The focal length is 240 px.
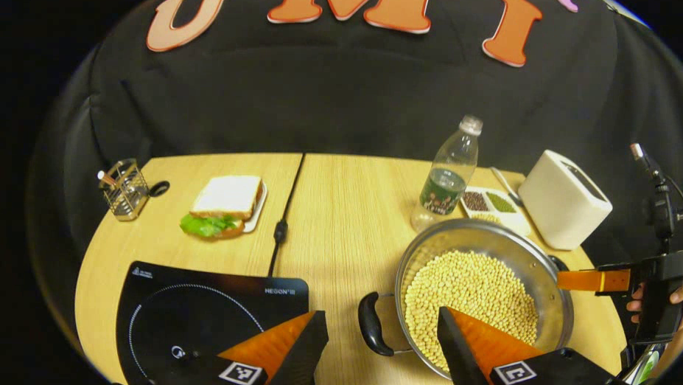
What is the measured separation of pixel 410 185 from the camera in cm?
49.6

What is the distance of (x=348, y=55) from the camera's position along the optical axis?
1.251ft

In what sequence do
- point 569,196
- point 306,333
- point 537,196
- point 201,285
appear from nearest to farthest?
point 306,333
point 201,285
point 569,196
point 537,196

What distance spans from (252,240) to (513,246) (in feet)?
1.356

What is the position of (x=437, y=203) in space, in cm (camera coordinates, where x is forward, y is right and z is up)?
(33.4, 14.5, -1.9)

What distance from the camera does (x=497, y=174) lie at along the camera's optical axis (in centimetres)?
55.4

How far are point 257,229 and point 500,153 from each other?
0.643 m

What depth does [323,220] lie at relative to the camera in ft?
1.288

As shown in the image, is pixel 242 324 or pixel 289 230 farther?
pixel 289 230

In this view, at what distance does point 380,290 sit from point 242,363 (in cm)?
24.7

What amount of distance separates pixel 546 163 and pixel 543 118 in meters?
0.181

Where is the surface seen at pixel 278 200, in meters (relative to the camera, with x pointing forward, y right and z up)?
(0.429, -0.119, -0.015)

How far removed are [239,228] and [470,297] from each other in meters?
0.366

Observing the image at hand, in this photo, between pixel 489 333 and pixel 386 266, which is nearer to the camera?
pixel 489 333

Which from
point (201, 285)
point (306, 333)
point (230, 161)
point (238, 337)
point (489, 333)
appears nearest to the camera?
point (489, 333)

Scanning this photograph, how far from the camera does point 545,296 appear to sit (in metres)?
0.216

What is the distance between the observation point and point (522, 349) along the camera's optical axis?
61 millimetres

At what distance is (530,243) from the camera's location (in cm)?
26.5

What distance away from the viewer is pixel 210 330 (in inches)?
7.15

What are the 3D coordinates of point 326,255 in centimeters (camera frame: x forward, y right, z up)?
(33.5, -2.4, -10.5)

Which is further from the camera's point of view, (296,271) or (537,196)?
(537,196)

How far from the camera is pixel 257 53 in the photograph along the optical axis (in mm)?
374

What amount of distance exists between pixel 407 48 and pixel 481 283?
48.8 cm
